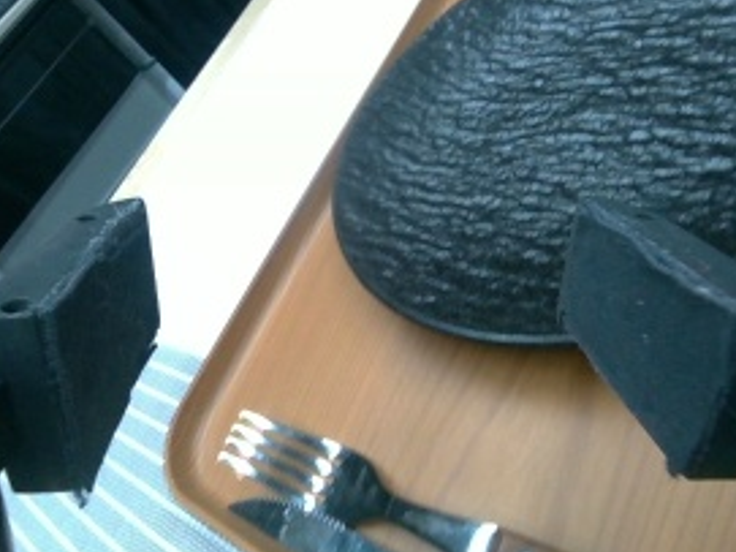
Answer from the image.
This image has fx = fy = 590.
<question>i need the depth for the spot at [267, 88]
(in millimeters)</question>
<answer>419</answer>
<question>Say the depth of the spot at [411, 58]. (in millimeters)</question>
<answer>287</answer>
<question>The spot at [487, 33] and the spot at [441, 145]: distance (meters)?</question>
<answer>0.066</answer>
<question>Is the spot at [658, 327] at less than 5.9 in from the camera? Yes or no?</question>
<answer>yes</answer>
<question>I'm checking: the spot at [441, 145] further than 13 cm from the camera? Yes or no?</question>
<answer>yes</answer>
